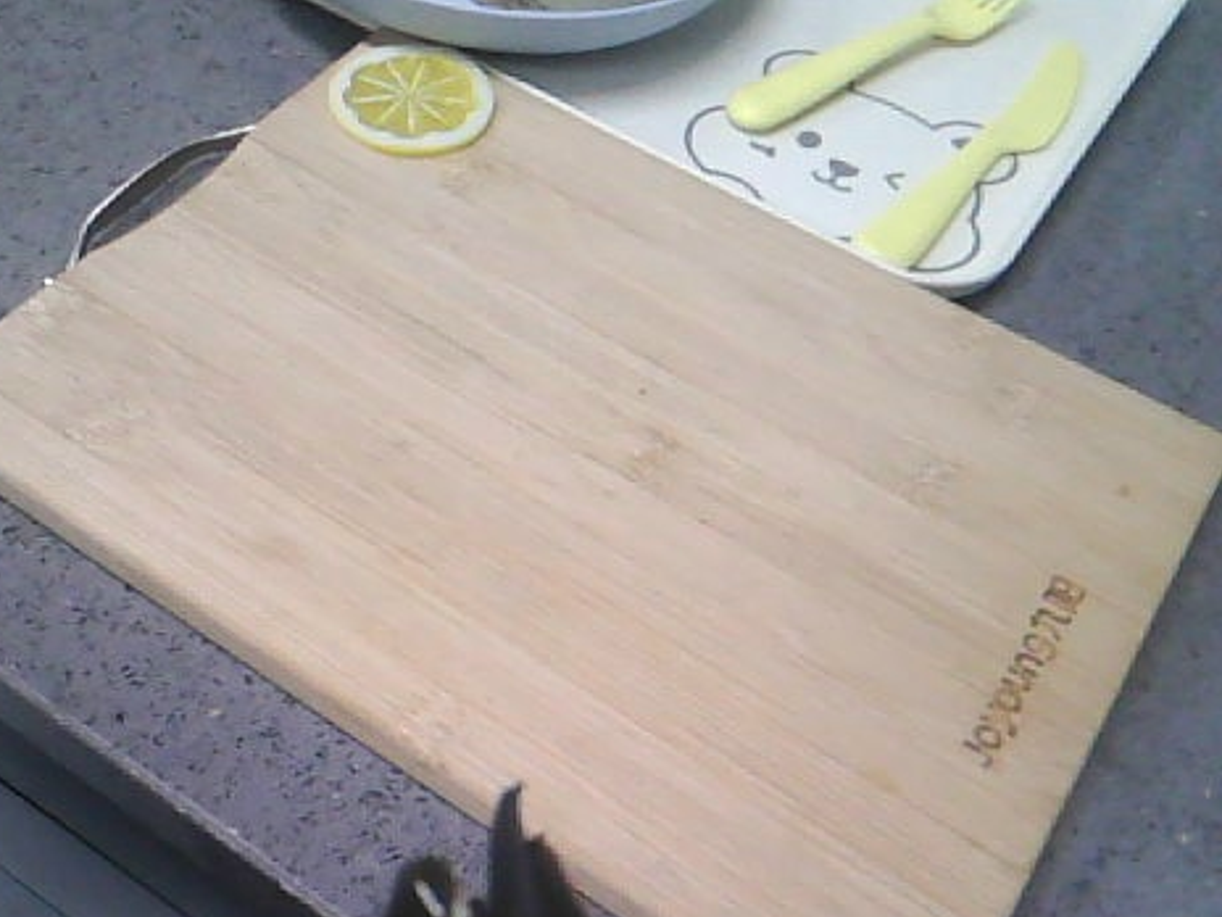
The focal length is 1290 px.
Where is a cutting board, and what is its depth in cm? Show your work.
Pixel: (609, 496)
Edge pixels: (69, 274), (1072, 776)
Span in pixels = sqrt((1072 - 69)^2 + (776 - 274)^2) = 1122 px
Actual span ≈ 32.5 cm
Distance = focal length * actual span / span in pixels = 1290 * 32.5 / 1122 = 37.4 cm
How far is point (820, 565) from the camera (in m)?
0.369
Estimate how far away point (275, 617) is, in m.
0.349
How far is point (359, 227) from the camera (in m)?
0.431
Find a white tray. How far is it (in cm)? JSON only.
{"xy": [657, 90], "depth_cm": 50.1}
